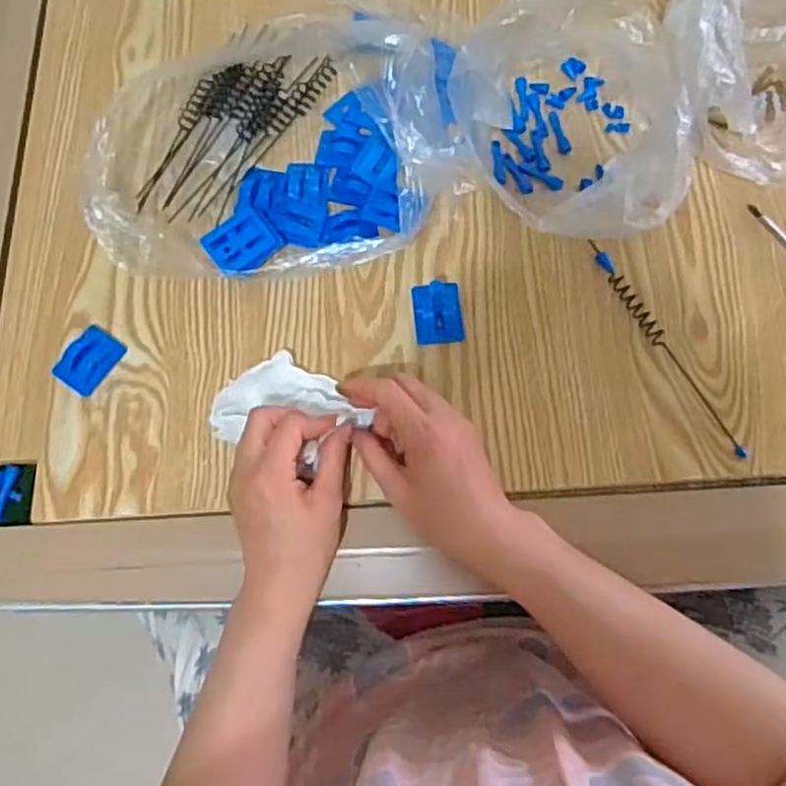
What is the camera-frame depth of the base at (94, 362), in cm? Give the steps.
Opposite edges: (110, 333), (66, 388)
Actual size across the view ≈ 5.0 cm
Apparent size = √((110 − 66)² + (388 − 333)²) = 70 px
Focal length ≈ 730 px
Distance = focal length × actual size ÷ apparent size = 730 × 5.0 ÷ 70 = 52.1 cm
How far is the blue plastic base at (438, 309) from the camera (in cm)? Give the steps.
Opposite edges: (437, 279), (437, 346)
Actual size across the view ≈ 4.7 cm
Apparent size = 346 − 279 = 67 px
Distance = focal length × actual size ÷ apparent size = 730 × 4.7 ÷ 67 = 51.2 cm
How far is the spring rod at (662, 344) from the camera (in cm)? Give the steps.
Opposite edges: (591, 243), (740, 461)
Actual size across the view ≈ 18.4 cm
Apparent size = √((740 − 591)² + (461 − 243)²) = 264 px
Distance = focal length × actual size ÷ apparent size = 730 × 18.4 ÷ 264 = 50.9 cm
